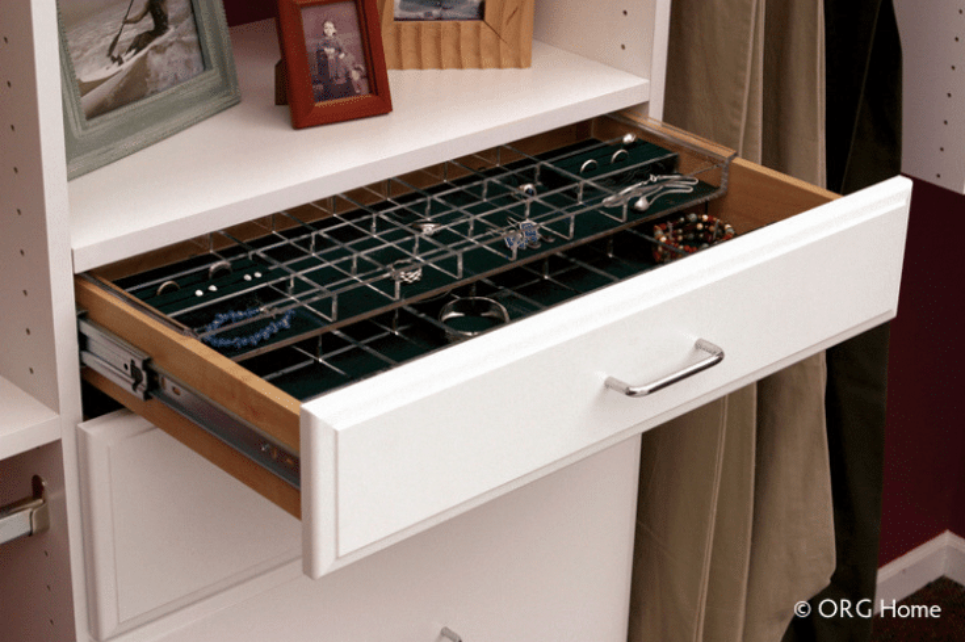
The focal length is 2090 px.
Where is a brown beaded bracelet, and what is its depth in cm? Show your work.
Pixel: (688, 235)
Opposite edges: (654, 246), (730, 225)
Apparent span = √((730 - 654)² + (246 - 225)²) = 79 px
Real span ≈ 7.2 cm
Depth = focal length · real span / apparent span = 2090 · 7.2 / 79 = 190.5 cm
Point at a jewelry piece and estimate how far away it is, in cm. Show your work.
Pixel: (250, 338)
Opposite edges: (201, 339), (294, 317)
Apparent span = √((294 - 201)² + (339 - 317)²) = 96 px
Real span ≈ 7.5 cm
Depth = focal length · real span / apparent span = 2090 · 7.5 / 96 = 163.3 cm
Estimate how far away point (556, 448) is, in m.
1.602
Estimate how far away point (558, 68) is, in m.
2.026
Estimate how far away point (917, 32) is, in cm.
222.6
